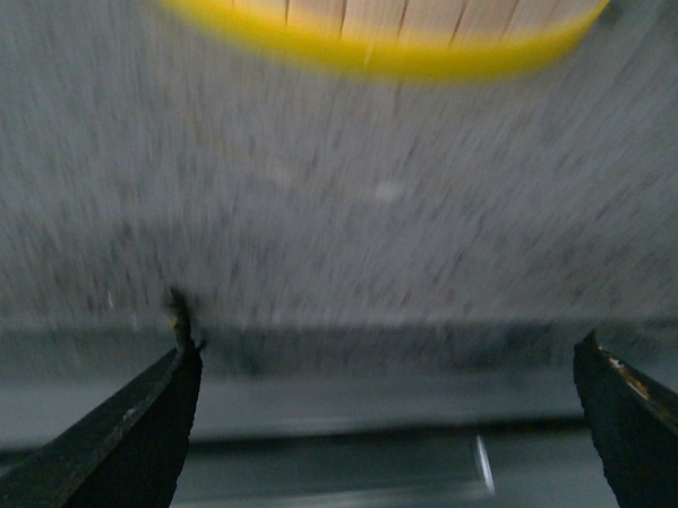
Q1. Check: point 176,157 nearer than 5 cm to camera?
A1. No

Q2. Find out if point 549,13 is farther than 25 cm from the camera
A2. No

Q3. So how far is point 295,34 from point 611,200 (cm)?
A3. Around 11.6 cm

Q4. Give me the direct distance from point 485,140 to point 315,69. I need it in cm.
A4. Around 6.4 cm

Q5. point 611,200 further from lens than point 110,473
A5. Yes

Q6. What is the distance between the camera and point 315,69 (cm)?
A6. Around 16.0 cm

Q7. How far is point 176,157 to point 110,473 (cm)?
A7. Around 8.7 cm

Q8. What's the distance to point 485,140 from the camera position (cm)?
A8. Around 15.0 cm

